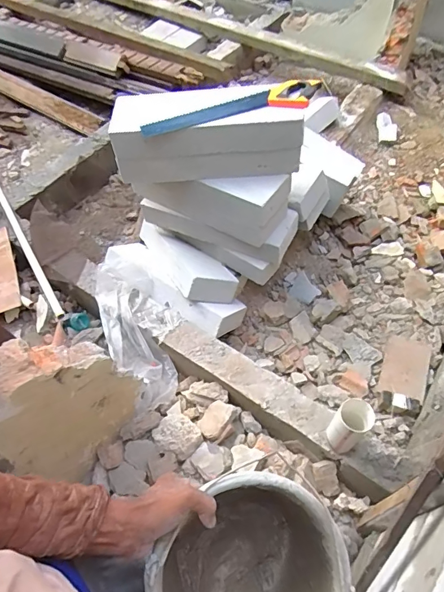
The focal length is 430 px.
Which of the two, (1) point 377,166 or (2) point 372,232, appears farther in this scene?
(1) point 377,166

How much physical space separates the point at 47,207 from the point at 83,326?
0.762 m

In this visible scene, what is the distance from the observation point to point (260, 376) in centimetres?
150.2

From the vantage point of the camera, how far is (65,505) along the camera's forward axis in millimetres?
420

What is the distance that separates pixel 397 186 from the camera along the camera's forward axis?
2.338 metres

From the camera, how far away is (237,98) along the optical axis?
1.433 m

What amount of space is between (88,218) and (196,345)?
3.665 ft

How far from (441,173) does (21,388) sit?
2343 millimetres

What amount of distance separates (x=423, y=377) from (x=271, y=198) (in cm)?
90.0

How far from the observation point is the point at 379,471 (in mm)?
1314

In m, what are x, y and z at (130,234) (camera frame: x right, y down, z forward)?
(-0.469, -0.313, 2.212)

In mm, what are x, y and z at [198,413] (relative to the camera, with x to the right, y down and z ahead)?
(-86, 428, 1547)

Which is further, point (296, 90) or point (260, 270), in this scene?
point (260, 270)

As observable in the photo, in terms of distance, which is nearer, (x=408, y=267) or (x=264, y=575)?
(x=264, y=575)

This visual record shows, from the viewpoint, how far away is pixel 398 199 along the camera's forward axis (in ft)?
7.485

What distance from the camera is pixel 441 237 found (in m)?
2.077

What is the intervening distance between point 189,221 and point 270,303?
514 millimetres

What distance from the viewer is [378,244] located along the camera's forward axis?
212.9 cm

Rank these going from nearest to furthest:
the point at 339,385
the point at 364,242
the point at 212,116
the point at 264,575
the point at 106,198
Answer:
the point at 264,575 < the point at 212,116 < the point at 339,385 < the point at 364,242 < the point at 106,198

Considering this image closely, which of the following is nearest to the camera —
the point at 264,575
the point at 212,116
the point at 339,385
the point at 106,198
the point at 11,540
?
the point at 11,540

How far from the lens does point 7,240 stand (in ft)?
6.531

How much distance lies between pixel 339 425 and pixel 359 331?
664 mm

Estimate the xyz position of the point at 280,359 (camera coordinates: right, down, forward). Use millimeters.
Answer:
(240, 266, 1775)
